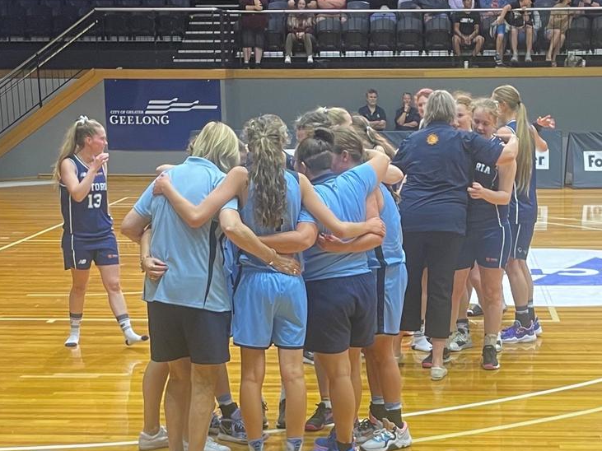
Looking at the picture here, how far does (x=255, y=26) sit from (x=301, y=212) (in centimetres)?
1539

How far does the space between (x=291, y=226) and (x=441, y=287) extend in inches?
72.2

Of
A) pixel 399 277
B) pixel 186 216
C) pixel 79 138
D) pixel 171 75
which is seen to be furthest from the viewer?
pixel 171 75

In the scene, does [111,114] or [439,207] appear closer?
[439,207]

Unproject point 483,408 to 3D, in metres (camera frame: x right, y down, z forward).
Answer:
(1.08, 1.09, 6.03)

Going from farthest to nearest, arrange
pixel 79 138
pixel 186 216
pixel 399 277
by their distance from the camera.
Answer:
pixel 79 138 > pixel 399 277 > pixel 186 216

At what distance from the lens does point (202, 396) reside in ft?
15.5

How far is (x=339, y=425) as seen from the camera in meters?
5.02

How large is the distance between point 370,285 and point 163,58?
1583 centimetres

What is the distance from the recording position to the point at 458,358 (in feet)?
23.5

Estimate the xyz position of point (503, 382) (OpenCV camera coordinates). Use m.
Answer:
(1.31, 1.01, 6.57)

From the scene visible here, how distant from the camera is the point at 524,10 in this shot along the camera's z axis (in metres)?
18.5

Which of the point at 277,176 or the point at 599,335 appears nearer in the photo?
the point at 277,176

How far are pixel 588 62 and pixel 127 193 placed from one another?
344 inches

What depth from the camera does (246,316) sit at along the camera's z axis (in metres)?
4.68

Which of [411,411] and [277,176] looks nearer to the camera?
[277,176]

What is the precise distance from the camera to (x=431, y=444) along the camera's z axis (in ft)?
17.9

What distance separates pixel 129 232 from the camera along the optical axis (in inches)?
194

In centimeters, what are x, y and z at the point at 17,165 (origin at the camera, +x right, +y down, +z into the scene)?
(-562, -118, 2028)

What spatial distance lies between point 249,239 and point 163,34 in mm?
16582

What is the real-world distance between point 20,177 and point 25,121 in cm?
121

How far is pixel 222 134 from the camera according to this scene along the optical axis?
15.6 feet

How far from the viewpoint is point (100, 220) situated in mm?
7403
